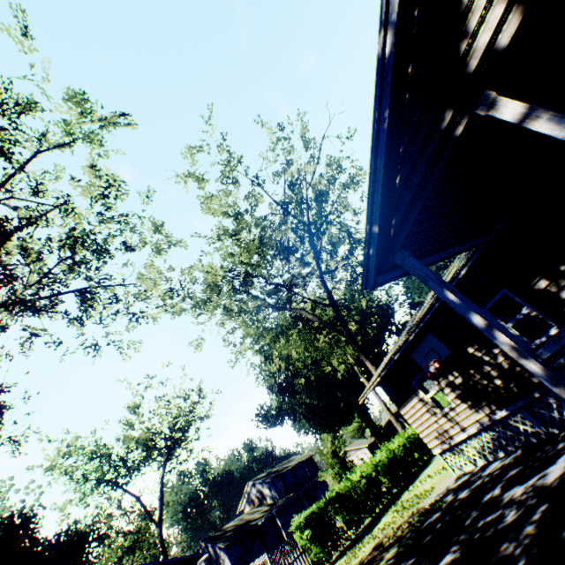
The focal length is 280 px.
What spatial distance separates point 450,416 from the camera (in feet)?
36.9

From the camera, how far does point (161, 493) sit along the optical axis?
4141 cm

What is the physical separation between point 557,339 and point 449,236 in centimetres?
297

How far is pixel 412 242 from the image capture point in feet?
17.2

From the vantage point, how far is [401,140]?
455 centimetres

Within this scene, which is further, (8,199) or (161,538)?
(161,538)

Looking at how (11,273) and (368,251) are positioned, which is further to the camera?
(11,273)

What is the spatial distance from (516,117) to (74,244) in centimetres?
1330

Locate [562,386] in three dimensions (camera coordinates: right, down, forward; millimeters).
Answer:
(3589, 1328, 3617)

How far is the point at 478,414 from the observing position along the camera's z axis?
402 inches

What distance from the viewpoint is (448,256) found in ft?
21.0

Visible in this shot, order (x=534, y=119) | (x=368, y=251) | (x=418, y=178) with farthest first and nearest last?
(x=368, y=251) → (x=418, y=178) → (x=534, y=119)

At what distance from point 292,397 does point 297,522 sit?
35408 millimetres

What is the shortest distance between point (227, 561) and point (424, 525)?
3824 cm

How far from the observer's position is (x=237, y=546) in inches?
1404

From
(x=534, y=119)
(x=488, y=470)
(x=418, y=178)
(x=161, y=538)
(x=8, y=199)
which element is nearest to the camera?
(x=534, y=119)

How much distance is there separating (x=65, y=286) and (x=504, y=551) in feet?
58.5

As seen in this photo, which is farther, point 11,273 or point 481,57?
point 11,273

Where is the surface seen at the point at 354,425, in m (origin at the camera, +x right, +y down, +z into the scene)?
(16.26, 32.22, 63.84)

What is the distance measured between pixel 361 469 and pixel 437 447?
24.0 ft

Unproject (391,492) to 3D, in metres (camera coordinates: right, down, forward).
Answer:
(6.82, 13.12, 17.67)

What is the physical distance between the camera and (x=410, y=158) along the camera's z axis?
450cm

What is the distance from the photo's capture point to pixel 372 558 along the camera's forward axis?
9891mm
